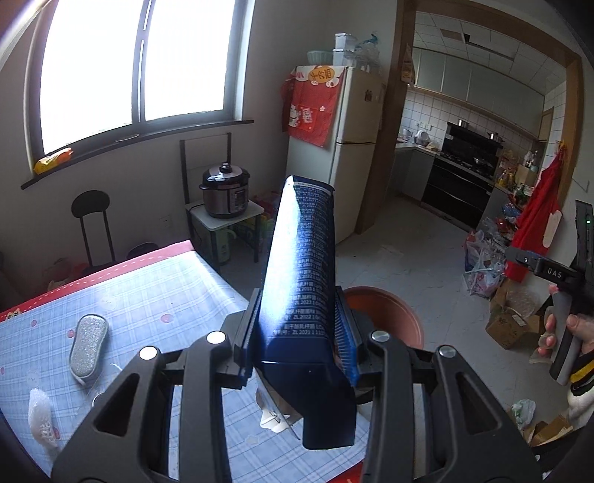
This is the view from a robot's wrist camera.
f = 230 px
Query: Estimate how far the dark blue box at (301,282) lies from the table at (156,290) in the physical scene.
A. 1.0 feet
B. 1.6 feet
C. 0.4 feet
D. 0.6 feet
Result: B
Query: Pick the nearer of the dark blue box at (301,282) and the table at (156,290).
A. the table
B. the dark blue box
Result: B
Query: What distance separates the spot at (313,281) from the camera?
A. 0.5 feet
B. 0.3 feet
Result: B
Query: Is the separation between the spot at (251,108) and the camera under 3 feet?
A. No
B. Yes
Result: A
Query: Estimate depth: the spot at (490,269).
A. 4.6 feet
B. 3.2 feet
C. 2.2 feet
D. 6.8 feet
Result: A
